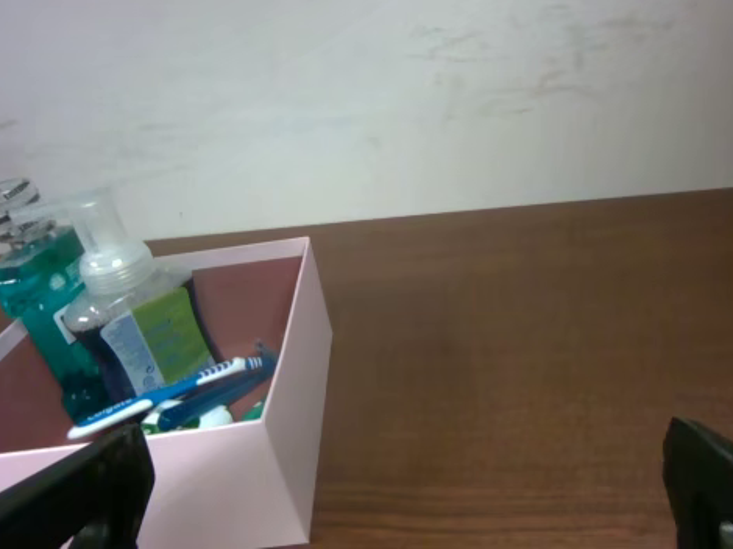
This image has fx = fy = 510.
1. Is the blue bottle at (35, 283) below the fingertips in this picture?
no
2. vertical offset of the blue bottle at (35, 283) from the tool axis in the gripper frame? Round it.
down: 0.07 meters
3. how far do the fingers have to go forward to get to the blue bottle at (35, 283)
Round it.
approx. 0.21 meters
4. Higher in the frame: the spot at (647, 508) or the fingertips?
the fingertips
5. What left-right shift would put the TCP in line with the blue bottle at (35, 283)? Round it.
left: 0.23 meters
